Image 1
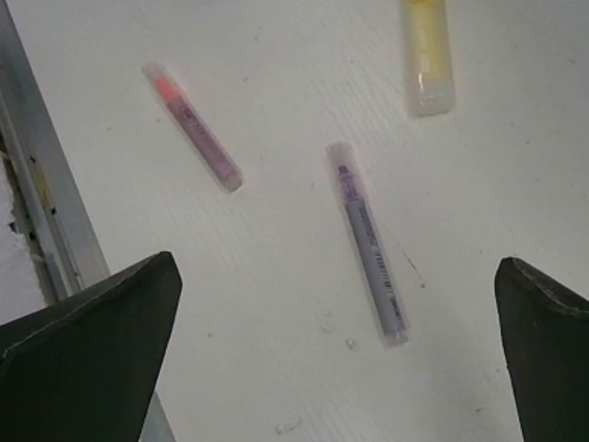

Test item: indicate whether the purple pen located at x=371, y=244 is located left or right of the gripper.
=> right
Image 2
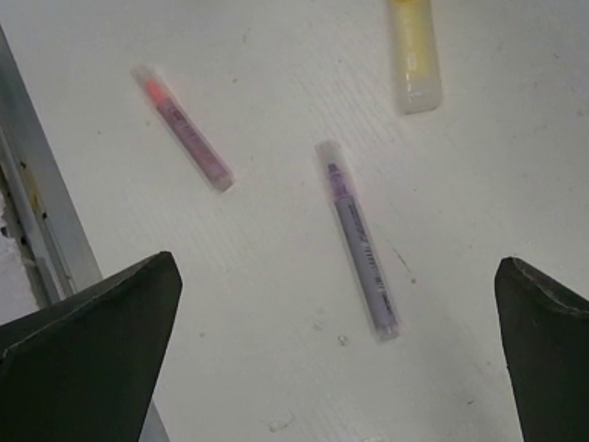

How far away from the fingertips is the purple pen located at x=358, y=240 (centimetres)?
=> 17.6
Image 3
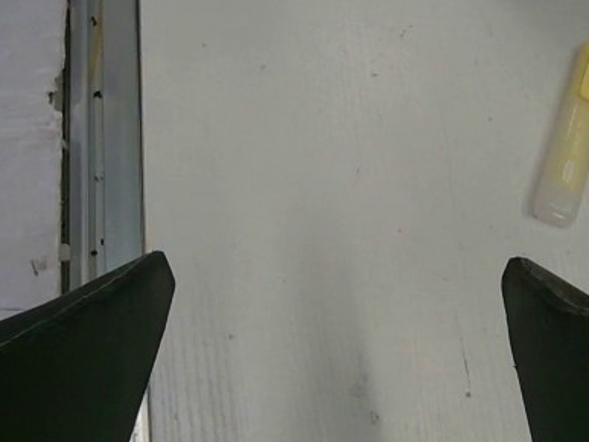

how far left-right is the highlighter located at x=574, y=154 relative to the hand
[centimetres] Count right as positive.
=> +12.2
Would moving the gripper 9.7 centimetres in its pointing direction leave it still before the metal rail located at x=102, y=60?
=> Yes
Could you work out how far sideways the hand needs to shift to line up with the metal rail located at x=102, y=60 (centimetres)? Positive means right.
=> -15.0
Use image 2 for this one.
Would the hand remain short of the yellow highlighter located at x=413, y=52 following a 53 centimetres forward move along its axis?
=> No
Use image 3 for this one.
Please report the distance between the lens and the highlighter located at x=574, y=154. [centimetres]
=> 32.7
